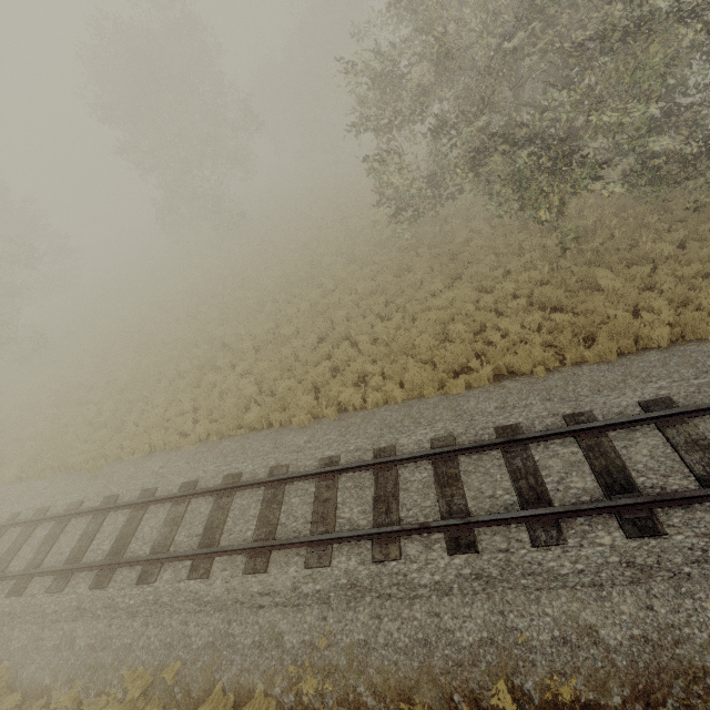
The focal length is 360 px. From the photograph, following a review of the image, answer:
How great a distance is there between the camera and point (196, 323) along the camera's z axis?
19656mm

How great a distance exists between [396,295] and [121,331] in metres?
17.8

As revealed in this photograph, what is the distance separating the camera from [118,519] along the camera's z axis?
9680 mm

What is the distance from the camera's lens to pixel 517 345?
10102 mm

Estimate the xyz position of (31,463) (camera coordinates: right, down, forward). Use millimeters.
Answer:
(-12753, 4266, 14000)

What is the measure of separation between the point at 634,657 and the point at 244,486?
7.74 metres

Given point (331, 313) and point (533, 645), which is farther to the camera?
point (331, 313)

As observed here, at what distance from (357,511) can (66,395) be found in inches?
694

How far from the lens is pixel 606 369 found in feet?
26.8

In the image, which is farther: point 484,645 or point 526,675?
point 484,645

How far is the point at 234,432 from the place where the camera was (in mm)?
11172

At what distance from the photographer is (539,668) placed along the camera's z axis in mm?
4977

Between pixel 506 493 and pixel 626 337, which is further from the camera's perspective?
pixel 626 337

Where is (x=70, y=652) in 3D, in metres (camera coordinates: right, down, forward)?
(-5.99, 6.27, 7.47)

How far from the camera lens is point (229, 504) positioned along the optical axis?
8.70 meters

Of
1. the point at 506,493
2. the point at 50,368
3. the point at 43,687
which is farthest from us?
the point at 50,368

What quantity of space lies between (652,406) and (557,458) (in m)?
2.15

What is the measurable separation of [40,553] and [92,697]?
15.1ft

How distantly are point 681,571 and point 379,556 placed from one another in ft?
14.9

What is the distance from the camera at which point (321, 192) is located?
105ft

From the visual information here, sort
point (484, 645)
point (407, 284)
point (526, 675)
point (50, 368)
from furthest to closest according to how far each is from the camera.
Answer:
1. point (50, 368)
2. point (407, 284)
3. point (484, 645)
4. point (526, 675)

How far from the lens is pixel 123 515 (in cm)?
974

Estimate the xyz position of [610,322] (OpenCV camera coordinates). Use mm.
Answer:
(6443, -825, 8945)
